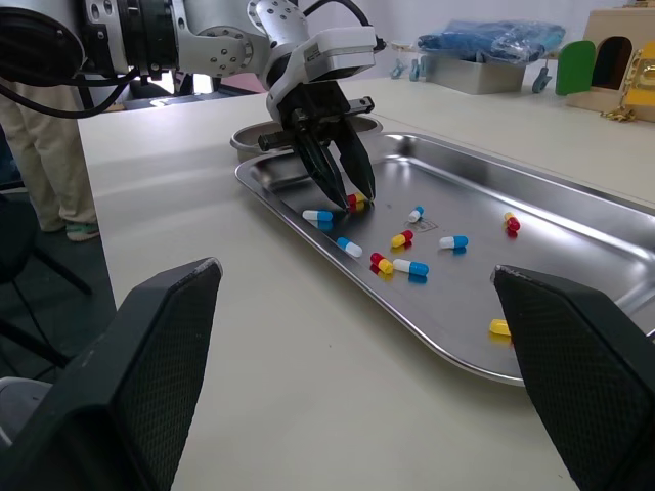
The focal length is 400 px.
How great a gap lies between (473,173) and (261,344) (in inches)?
10.41

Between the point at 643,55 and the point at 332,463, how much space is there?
639 millimetres

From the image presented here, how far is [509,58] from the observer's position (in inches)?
25.70

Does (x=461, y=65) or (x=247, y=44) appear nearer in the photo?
(x=247, y=44)

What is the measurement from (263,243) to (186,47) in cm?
17.2

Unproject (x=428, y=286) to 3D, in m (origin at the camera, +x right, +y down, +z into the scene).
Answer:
(0.063, 0.024, 0.242)

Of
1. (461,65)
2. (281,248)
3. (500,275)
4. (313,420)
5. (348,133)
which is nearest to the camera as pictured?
(500,275)

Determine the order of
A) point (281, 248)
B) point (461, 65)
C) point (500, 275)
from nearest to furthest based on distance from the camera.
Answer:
point (500, 275) → point (281, 248) → point (461, 65)

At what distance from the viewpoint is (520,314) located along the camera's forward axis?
0.297ft

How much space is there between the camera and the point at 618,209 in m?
0.27

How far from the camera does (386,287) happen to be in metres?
0.21

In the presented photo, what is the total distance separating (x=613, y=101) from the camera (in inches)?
22.87

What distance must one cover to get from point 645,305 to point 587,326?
6.71 inches

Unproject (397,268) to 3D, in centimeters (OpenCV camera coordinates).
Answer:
(4.7, 1.3, 25.5)

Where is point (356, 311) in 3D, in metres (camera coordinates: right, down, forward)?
(0.018, 0.036, 0.226)

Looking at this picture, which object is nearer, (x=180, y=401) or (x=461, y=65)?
(x=180, y=401)

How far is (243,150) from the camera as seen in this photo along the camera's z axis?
0.42m

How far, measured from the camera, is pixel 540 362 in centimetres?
8.2

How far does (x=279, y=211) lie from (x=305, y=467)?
0.579ft

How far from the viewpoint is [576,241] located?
0.28 meters

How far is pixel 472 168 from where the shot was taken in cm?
36.9

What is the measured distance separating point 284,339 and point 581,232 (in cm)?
23.3
